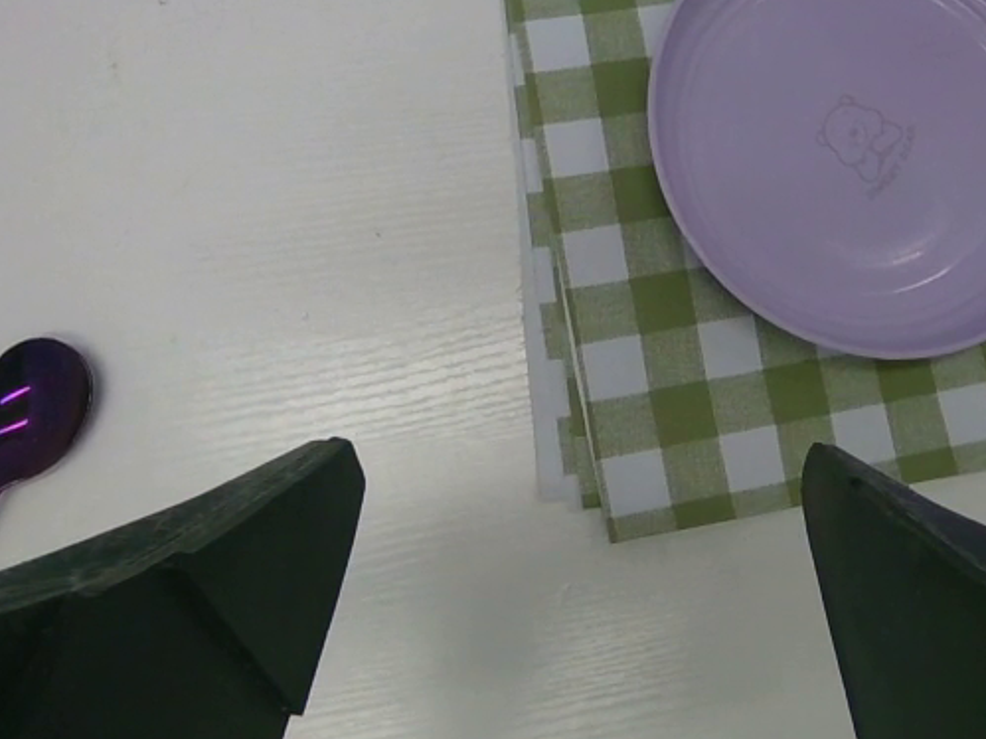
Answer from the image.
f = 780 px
<question>Measure the sideways offset of the purple spoon from the jaws. Tell me briefly.</question>
<answer>204 mm left, roughly.</answer>
<question>What is the depth gap between the gripper fingertips and the purple spoon, along the approach direction only? Tell me briefly.</question>
<answer>Roughly 85 mm.</answer>
